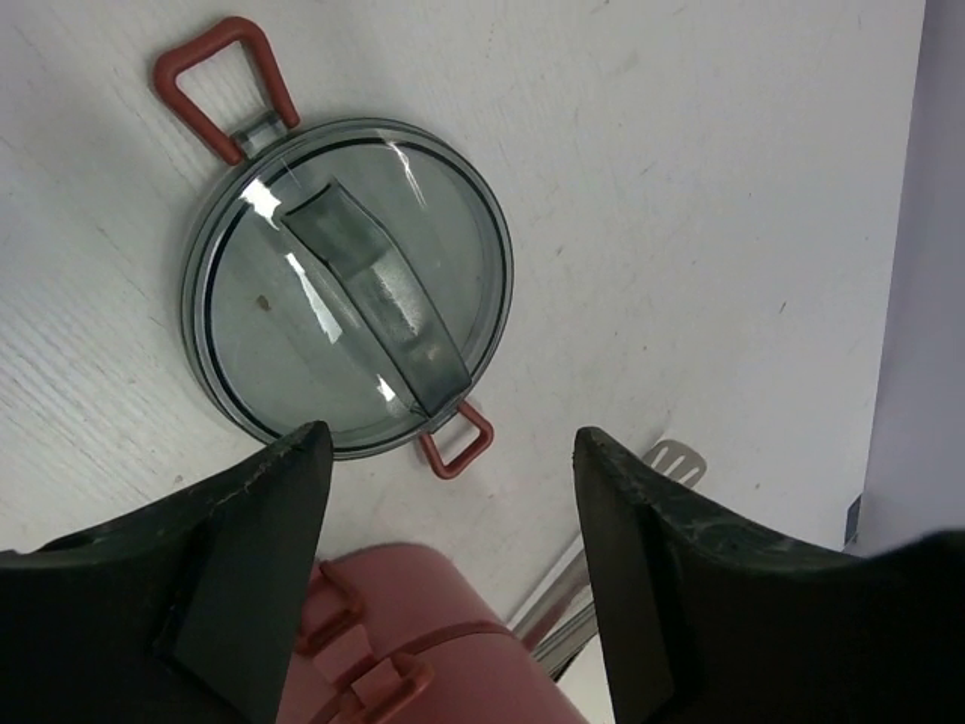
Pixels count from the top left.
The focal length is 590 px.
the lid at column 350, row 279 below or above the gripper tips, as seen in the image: above
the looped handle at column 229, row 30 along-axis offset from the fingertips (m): 0.12
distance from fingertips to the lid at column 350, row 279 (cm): 8
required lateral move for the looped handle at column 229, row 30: left
